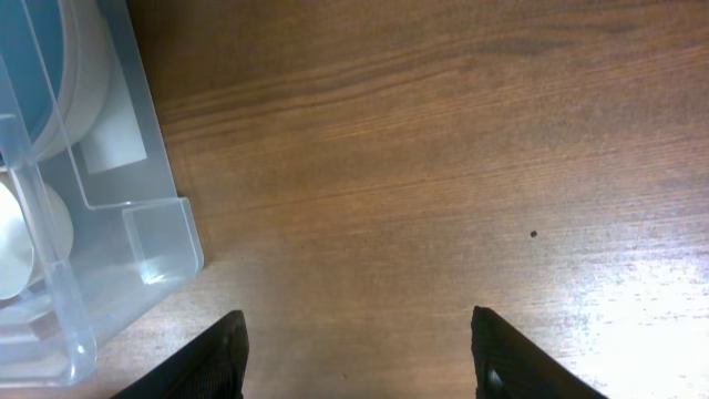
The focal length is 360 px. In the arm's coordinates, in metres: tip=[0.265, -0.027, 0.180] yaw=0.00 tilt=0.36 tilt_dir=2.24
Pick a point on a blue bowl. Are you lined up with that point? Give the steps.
Blue bowl: pixel (23, 62)
Going straight down, the gripper lands at: (408, 208)
Offset right in the picture: about -0.259 m
Offset up in the picture: about 0.104 m
Picture right, in the arm's axes = (cos(yaw), sin(yaw)) = (cos(0.00), sin(0.00)) = (1.000, 0.000)
Picture up, in the arm's axes = (-sin(yaw), cos(yaw)) = (0.000, 1.000)
Move = offset right * picture right + offset up * picture up = -0.259 * (1.000, 0.000) + 0.104 * (0.000, 1.000) = (-0.259, 0.104) m
New position = tip + move = (0.265, -0.027) + (-0.259, 0.104) = (0.006, 0.077) m
Distance to move = sqrt((-0.259)^2 + 0.104^2) = 0.279 m
Lined up (within 0.02 m)? 0.279 >= 0.02, so no
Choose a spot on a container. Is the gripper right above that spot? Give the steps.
Container: pixel (149, 244)
Going straight down, the gripper lands at: (408, 208)
Offset right in the picture: about -0.234 m
Offset up in the picture: about -0.043 m
Picture right, in the arm's axes = (cos(yaw), sin(yaw)) = (cos(0.00), sin(0.00)) = (1.000, 0.000)
Picture up, in the arm's axes = (-sin(yaw), cos(yaw)) = (0.000, 1.000)
Move = offset right * picture right + offset up * picture up = -0.234 * (1.000, 0.000) + (-0.043) * (0.000, 1.000) = (-0.234, -0.043) m
New position = tip + move = (0.265, -0.027) + (-0.234, -0.043) = (0.031, -0.070) m
Distance to move = sqrt((-0.234)^2 + (-0.043)^2) = 0.238 m
Lined up (within 0.02 m)? 0.238 >= 0.02, so no
